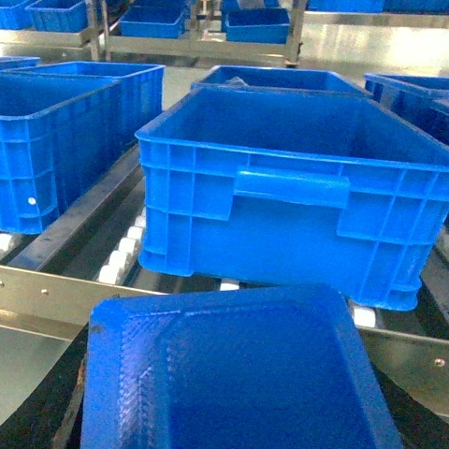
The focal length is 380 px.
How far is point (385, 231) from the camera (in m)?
0.368
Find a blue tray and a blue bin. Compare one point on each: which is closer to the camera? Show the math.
Blue tray: at (299, 189), depth ≈ 34.6 cm
Blue bin: at (260, 367), depth ≈ 6.2 cm
Comparison: 6.2 < 34.6
Closer to the camera: blue bin
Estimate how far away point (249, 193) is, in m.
0.357
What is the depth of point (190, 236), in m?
0.415
